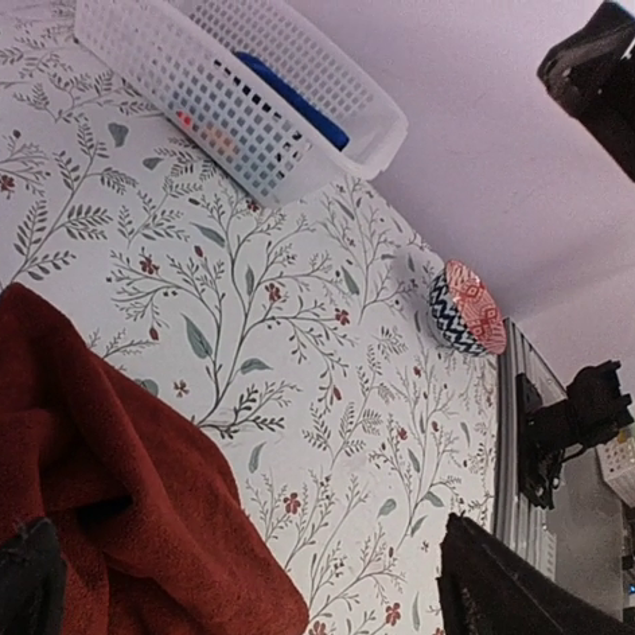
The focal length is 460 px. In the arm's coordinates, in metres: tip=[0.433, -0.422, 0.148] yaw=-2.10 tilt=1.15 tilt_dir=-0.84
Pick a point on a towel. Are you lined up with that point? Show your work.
Towel: pixel (46, 433)
Going straight down, the gripper lands at: (122, 563)
Error right in the image ≈ -0.037 m
Error up in the image ≈ 0.046 m
Image right, in the arm's axes = (cos(yaw), sin(yaw)) = (cos(-2.10), sin(-2.10)) = (-0.505, -0.863)
Image up, in the arm's axes = (-sin(yaw), cos(yaw)) = (0.863, -0.505)
Move = error right × image right + error up × image up = -0.037 × (-0.505, -0.863) + 0.046 × (0.863, -0.505) = (0.058, 0.009) m
Goal = tip + move = (0.433, -0.422) + (0.058, 0.009) = (0.491, -0.413) m
Length of the move = √(0.058² + 0.009²) = 0.059 m
Lined up (within 0.02 m)? 0.059 ≥ 0.02, so no
